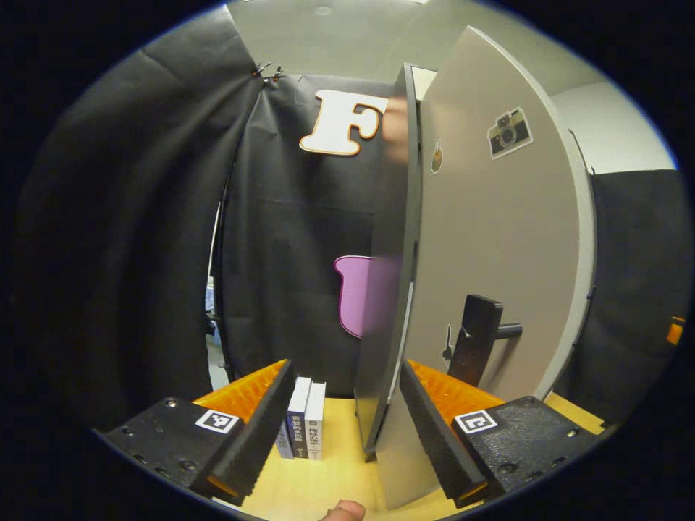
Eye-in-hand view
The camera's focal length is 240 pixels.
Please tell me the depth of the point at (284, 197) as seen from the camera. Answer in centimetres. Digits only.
60.2
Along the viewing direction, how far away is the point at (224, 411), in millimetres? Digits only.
71
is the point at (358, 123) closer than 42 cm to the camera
No.
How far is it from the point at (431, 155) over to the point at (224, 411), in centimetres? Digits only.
35.1
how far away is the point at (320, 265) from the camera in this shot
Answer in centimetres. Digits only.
64.0
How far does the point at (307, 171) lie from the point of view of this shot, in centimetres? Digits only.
59.8
